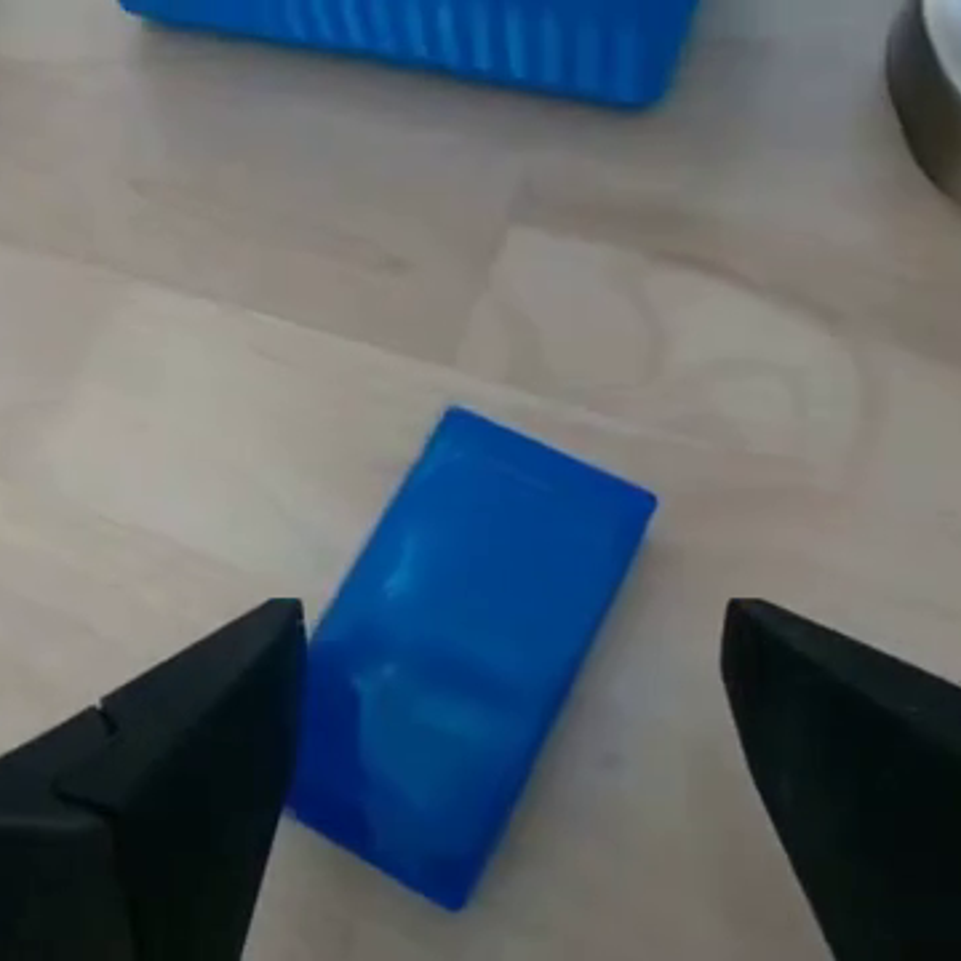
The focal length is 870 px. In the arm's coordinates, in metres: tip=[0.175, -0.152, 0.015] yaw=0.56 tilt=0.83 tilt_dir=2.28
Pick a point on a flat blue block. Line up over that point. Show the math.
Flat blue block: pixel (479, 650)
Where the gripper would land: (516, 642)
Gap right in the image ≈ -0.004 m
Gap up in the image ≈ -0.001 m
Image right, in the arm's axes = (cos(yaw), sin(yaw)) = (cos(0.56), sin(0.56)) = (0.847, 0.531)
Image up, in the arm's axes = (-sin(yaw), cos(yaw)) = (-0.531, 0.847)
Move = gap right · image right + gap up · image up = -0.004 · (0.847, 0.531) + (-0.001) · (-0.531, 0.847) = (-0.003, -0.003) m
Target = tip + move = (0.175, -0.152) + (-0.003, -0.003) = (0.172, -0.155) m
Distance to move = √((-0.003)² + (-0.003)²) = 0.004 m
Lined up already (within 0.02 m)? 0.004 < 0.02, so yes
